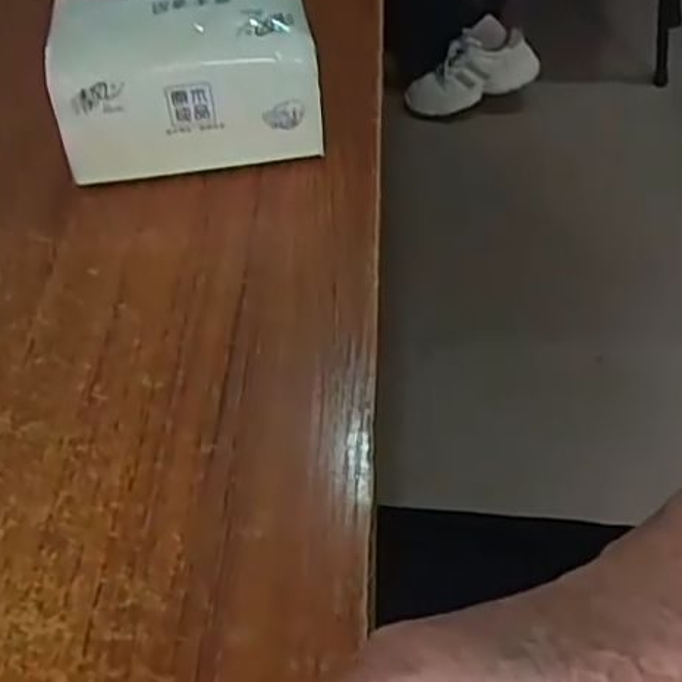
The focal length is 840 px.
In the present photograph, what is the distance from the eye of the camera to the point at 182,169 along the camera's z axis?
1.470 ft

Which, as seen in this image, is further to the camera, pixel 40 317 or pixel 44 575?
pixel 40 317

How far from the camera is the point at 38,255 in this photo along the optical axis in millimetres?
413

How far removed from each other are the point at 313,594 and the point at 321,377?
3.81 inches

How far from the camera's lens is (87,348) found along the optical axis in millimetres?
375

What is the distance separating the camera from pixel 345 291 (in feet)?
1.305

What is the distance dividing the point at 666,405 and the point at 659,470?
120 millimetres

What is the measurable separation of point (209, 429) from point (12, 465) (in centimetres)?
7.8

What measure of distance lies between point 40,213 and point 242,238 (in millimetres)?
111

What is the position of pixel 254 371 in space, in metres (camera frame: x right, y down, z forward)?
(-0.038, 0.013, 0.365)

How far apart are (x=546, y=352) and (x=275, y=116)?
823 millimetres

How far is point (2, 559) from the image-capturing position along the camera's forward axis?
30.7cm

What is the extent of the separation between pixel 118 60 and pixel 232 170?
84mm

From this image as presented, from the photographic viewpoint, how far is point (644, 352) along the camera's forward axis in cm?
115.1

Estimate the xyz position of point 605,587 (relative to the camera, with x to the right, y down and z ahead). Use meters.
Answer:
(0.067, 0.063, 0.214)

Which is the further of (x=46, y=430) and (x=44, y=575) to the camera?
(x=46, y=430)

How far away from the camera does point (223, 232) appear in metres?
0.426

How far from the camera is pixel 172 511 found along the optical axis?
0.319 m

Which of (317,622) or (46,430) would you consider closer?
(317,622)

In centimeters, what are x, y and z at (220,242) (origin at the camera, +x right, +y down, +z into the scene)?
(-6.0, -4.9, 41.9)

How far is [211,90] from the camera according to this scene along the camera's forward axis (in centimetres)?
41.8

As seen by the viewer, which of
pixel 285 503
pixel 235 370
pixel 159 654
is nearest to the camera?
pixel 159 654

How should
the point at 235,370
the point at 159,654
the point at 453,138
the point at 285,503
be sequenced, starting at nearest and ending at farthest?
1. the point at 159,654
2. the point at 285,503
3. the point at 235,370
4. the point at 453,138
